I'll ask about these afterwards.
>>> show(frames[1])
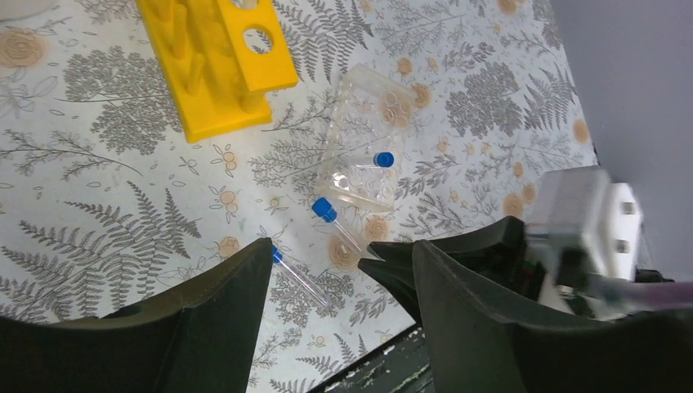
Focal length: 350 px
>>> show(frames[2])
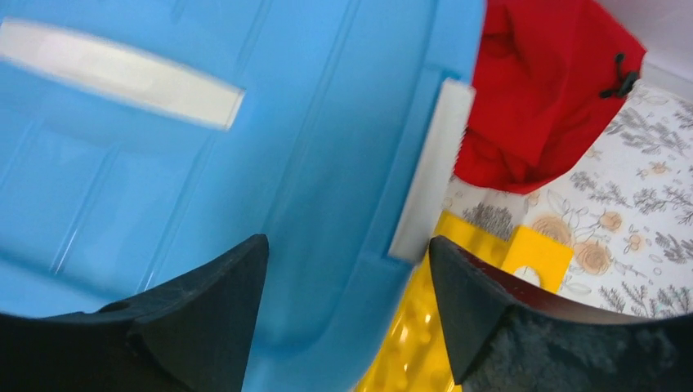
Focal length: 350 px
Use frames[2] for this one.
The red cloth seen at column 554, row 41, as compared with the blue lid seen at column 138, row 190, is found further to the right in the image.
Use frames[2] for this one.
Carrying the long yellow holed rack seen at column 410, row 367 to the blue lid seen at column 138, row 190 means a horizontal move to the left in the frame.
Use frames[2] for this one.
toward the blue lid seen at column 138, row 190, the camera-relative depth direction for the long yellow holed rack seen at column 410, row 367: closer
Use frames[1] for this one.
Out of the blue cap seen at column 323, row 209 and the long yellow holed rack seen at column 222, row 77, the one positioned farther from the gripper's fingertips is the long yellow holed rack.
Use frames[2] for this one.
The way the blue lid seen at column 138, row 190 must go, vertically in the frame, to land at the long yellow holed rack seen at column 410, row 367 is down.
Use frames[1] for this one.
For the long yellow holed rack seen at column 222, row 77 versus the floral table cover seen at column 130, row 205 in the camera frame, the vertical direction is up.
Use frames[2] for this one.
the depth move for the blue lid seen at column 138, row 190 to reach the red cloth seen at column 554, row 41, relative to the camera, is farther
